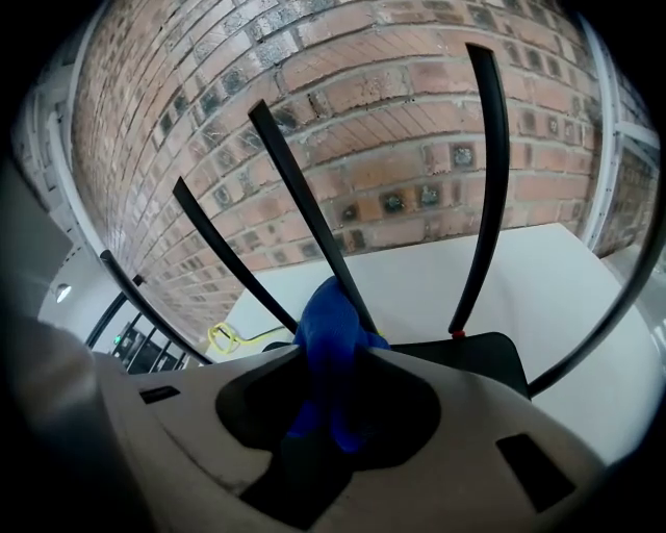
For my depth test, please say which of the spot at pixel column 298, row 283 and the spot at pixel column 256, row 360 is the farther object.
The spot at pixel column 298, row 283.
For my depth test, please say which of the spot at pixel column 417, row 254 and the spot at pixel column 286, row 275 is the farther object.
The spot at pixel column 286, row 275.
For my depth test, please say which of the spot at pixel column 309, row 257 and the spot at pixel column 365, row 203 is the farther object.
The spot at pixel column 309, row 257.
